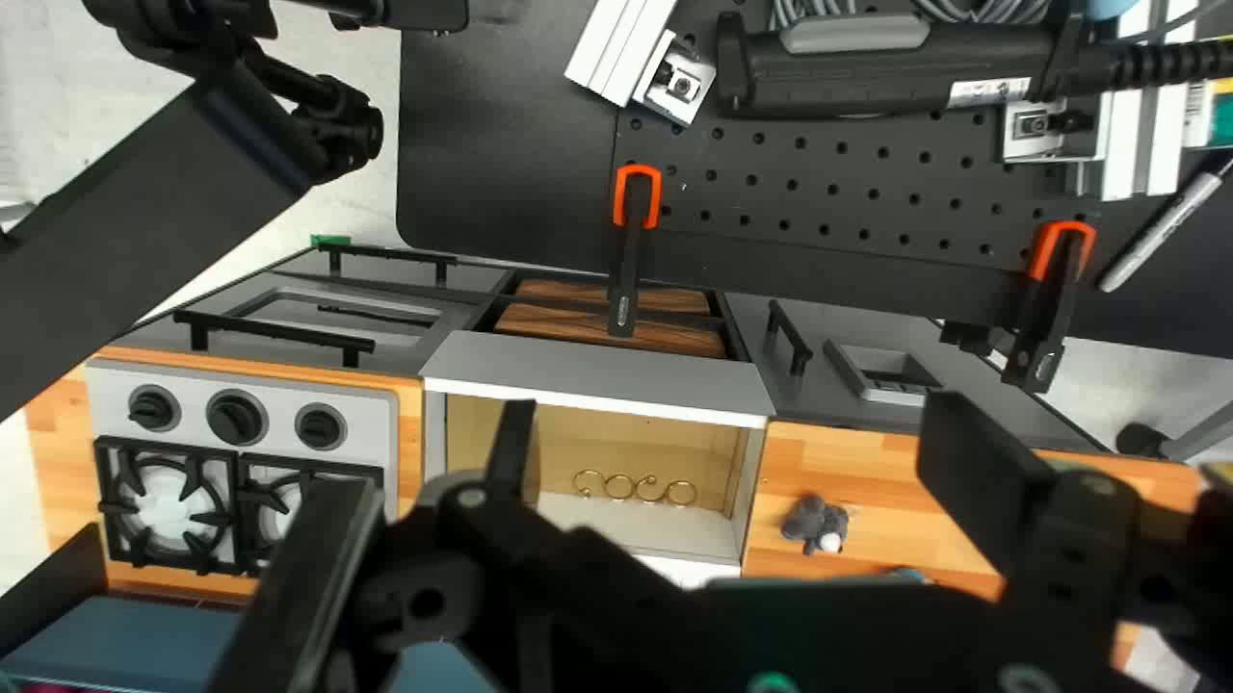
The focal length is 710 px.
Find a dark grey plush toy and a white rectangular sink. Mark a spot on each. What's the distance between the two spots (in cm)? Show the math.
Dark grey plush toy: pixel (805, 519), depth ≈ 62.8 cm
White rectangular sink: pixel (597, 378), depth ≈ 73.0 cm
Offset in the image plane ≈ 22.3 cm
Depth offset = 73.0 - 62.8 = 10.2 cm
Straight-line distance = sqrt(offset in the image plane^2 + depth offset^2) = sqrt(22.3^2 + 10.2^2) = 24.5 cm
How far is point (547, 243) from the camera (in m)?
0.471
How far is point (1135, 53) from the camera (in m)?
0.368
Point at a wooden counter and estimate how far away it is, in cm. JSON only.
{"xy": [838, 469], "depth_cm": 65.2}
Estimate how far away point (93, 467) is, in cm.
69.7
